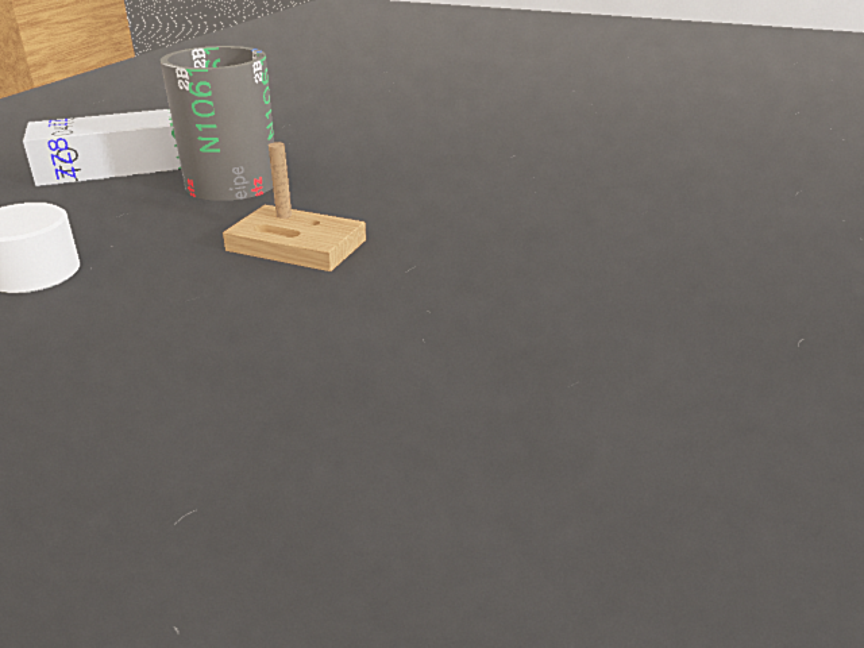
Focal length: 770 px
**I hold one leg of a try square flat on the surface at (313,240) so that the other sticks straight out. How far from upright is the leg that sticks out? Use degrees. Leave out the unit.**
1

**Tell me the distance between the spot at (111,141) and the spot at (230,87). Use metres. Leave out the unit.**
0.107

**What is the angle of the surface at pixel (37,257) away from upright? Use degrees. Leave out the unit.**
0

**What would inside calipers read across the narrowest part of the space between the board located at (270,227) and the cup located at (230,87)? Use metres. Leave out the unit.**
0.040

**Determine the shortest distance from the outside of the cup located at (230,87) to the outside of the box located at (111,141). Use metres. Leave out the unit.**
0.014

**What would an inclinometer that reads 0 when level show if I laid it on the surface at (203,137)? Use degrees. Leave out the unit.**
89

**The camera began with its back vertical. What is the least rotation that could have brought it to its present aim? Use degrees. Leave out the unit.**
32

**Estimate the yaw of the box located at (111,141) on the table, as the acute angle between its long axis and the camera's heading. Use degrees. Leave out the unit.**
70

